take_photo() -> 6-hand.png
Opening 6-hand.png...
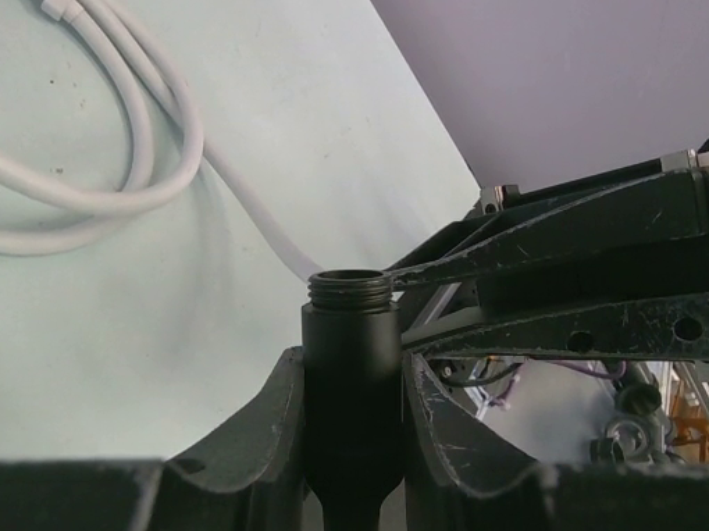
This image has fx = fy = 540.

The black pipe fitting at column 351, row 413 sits 4.8 inches from the camera.
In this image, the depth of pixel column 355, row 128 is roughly 24.5 inches.
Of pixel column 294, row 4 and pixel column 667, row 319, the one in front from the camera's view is pixel column 667, row 319.
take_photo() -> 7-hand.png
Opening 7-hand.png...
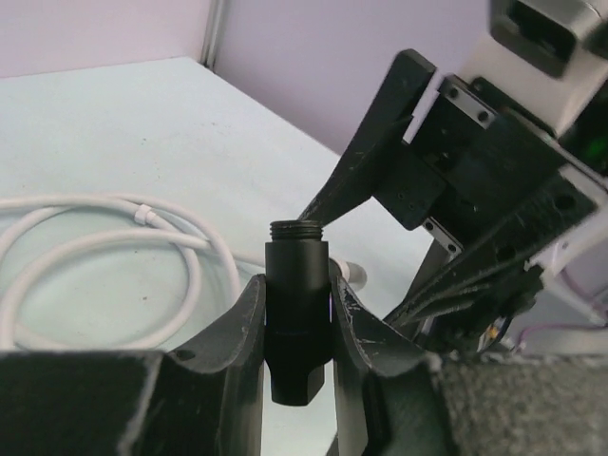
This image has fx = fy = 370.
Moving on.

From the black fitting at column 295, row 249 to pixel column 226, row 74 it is 37.2 inches.
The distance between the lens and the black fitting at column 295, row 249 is 5.1 inches.
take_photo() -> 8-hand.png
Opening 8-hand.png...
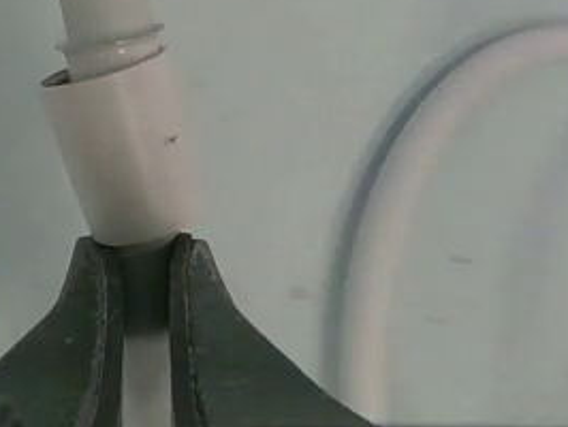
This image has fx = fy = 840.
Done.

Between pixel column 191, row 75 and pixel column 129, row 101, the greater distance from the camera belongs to pixel column 191, row 75.
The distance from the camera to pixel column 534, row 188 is 12.4 inches.
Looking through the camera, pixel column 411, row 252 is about 11.1 inches away.
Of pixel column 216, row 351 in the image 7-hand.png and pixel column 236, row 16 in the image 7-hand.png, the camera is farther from pixel column 236, row 16 in the image 7-hand.png.
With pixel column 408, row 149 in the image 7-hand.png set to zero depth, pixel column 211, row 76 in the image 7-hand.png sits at 25.0 inches.
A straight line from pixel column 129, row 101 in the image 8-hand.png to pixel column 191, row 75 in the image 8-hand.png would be 4.2 inches long.
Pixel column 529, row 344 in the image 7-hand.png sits 23.2 inches from the camera.
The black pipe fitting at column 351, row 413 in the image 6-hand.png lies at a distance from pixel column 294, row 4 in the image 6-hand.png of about 23.4 inches.
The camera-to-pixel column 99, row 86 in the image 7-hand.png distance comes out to 26.6 inches.
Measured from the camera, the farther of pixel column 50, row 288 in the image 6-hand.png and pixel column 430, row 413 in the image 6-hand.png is pixel column 50, row 288 in the image 6-hand.png.
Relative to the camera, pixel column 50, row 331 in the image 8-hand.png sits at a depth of 3.8 inches.
